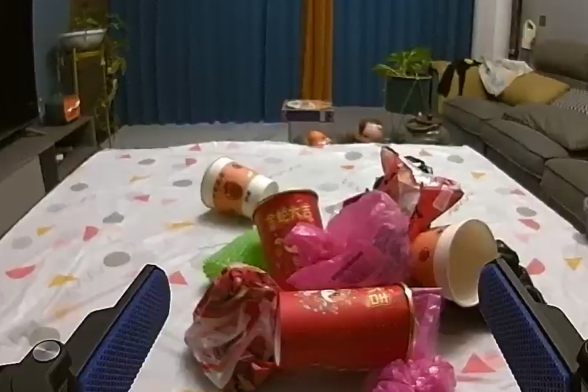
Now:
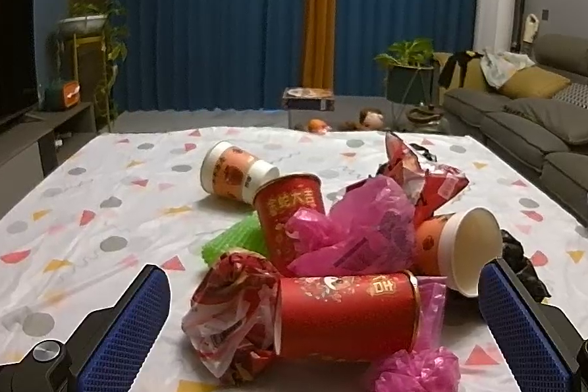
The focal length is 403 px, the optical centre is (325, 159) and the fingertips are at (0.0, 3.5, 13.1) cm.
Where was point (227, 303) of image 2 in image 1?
[229, 316]
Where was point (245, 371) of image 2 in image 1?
[248, 381]
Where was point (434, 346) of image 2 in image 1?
[430, 355]
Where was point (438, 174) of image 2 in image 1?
[433, 187]
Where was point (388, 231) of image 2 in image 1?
[383, 245]
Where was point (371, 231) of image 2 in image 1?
[366, 245]
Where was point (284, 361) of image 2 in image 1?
[285, 371]
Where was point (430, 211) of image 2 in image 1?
[425, 223]
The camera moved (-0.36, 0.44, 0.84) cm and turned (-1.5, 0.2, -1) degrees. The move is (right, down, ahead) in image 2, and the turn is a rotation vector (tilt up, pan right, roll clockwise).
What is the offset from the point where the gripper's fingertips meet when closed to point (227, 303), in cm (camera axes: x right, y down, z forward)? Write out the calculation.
Same point in image 1: (229, 316)
Lens distortion: too large to triangulate
Depth ≈ 26.3 cm
Right of the camera ≈ -6.8 cm
Down from the camera ≈ 10.0 cm
Offset = (right, down, depth) − fingertips = (-6.8, 10.0, 26.3) − (0.0, 3.5, 13.1) = (-6.8, 6.5, 13.2) cm
Between the fingers? no
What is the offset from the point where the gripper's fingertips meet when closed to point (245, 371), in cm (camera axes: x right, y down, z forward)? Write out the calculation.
Same point in image 1: (248, 381)
Lens distortion: too large to triangulate
Depth ≈ 24.1 cm
Right of the camera ≈ -5.3 cm
Down from the camera ≈ 14.3 cm
Offset = (right, down, depth) − fingertips = (-5.3, 14.3, 24.1) − (0.0, 3.5, 13.1) = (-5.3, 10.8, 11.0) cm
Between the fingers? no
